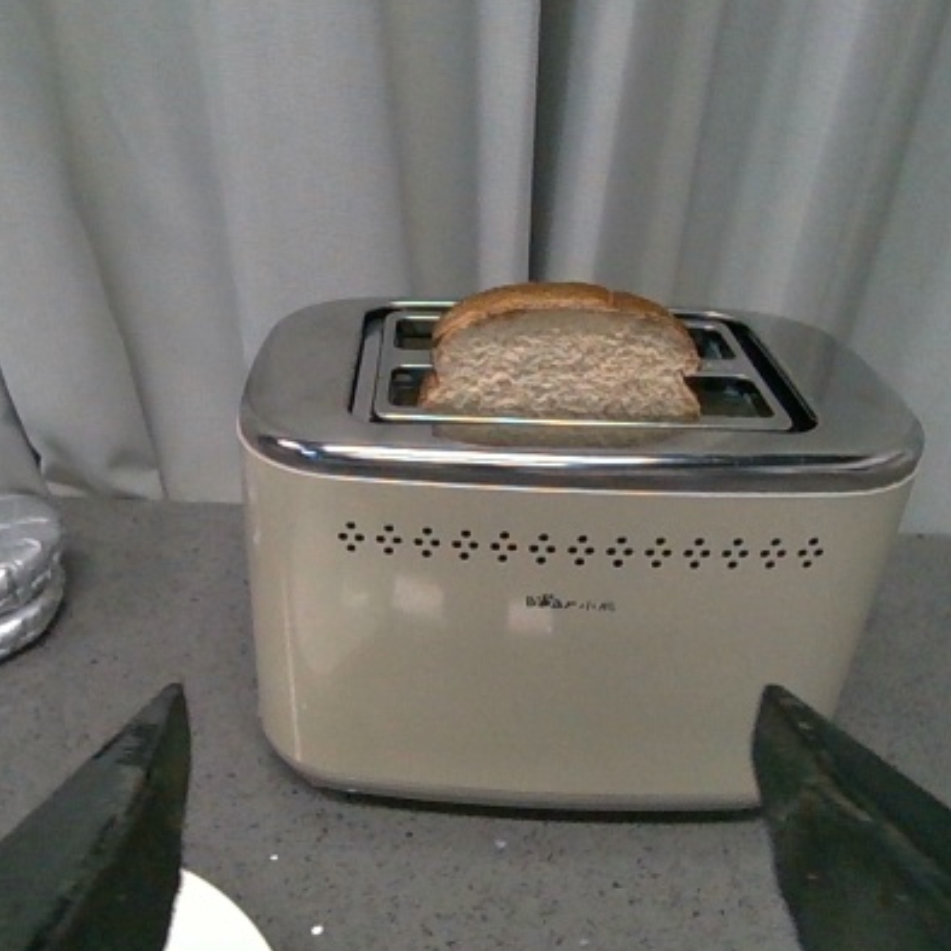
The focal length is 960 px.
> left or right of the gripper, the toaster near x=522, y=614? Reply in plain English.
Right, judging by the image.
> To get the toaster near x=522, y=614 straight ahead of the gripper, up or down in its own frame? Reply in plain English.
Shift down.
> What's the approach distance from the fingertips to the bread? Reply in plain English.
About 0.254 m along the axis.
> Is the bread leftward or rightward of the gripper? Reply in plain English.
Right, I think.
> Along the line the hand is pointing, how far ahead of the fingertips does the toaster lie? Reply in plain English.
Looks like 0.208 m.
